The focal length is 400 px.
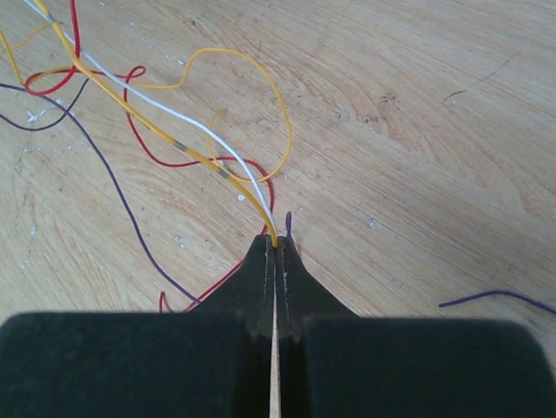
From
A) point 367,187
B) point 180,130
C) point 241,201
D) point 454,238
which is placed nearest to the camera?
point 454,238

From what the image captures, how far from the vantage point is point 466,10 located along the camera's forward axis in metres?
0.278

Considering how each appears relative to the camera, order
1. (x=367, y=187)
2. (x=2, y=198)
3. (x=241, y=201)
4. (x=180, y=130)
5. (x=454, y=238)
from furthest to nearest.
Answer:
(x=2, y=198), (x=180, y=130), (x=241, y=201), (x=367, y=187), (x=454, y=238)

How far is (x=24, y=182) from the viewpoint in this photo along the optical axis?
35.1 cm

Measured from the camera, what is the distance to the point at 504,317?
0.714 ft

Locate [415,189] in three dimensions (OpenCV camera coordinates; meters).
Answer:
(0.087, -0.012, 0.252)

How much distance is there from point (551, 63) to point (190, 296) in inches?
11.12

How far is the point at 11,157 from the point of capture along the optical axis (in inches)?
14.35

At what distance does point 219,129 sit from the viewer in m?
0.308

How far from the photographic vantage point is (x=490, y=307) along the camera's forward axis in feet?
0.725

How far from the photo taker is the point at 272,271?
0.106 m

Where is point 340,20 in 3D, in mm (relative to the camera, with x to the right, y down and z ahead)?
(49, -147, 307)

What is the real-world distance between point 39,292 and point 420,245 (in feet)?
0.927

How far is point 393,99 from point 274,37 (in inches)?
4.47

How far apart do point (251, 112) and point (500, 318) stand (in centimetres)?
21.4

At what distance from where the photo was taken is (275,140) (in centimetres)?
29.1

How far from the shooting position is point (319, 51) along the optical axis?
0.997 feet

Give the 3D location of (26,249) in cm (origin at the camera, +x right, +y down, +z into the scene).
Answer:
(-20.4, 3.3, 32.8)

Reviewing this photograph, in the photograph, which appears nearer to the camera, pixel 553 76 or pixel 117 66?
pixel 553 76

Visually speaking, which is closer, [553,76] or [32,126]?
[553,76]

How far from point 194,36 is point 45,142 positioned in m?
0.163

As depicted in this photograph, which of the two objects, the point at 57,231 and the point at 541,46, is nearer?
the point at 541,46

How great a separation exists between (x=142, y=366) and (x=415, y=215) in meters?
0.237
